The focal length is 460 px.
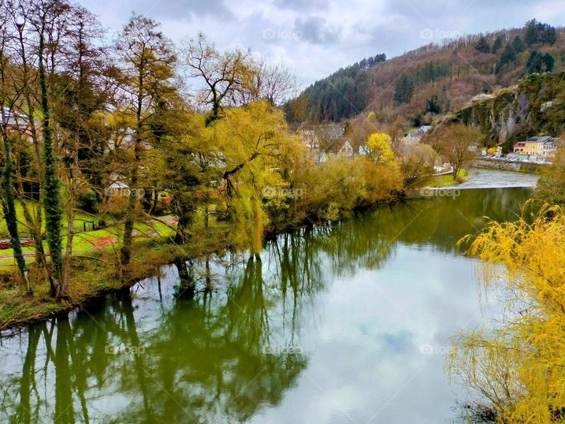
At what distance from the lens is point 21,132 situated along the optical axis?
13.4 m

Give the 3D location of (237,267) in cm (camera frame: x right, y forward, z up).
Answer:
(-207, 2098, -256)

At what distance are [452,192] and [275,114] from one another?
3264 cm

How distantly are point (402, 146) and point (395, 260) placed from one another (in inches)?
1058

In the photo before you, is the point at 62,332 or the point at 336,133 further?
the point at 336,133

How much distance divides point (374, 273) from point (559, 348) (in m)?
13.5

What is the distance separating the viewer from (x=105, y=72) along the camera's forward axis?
15015mm

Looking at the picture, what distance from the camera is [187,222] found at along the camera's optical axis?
1802cm

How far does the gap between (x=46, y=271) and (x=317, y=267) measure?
1158 cm

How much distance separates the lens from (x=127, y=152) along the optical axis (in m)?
15.5

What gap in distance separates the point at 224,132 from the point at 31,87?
6932 mm

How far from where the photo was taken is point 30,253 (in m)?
17.7

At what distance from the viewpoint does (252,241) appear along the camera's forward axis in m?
19.6

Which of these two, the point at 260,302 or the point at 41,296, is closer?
the point at 41,296

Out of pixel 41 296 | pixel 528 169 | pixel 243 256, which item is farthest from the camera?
pixel 528 169

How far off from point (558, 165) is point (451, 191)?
1793 centimetres

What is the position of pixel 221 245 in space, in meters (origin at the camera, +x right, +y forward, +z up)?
(-2.51, 18.91, -1.39)

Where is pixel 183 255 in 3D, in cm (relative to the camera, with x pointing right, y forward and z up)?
(-398, 1824, -176)

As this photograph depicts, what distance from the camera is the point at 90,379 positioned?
37.0 ft

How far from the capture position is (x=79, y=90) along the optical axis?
49.3 feet

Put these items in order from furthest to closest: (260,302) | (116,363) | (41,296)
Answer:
(260,302), (41,296), (116,363)

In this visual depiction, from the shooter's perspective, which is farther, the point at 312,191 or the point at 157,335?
the point at 312,191

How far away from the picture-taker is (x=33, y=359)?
1205cm
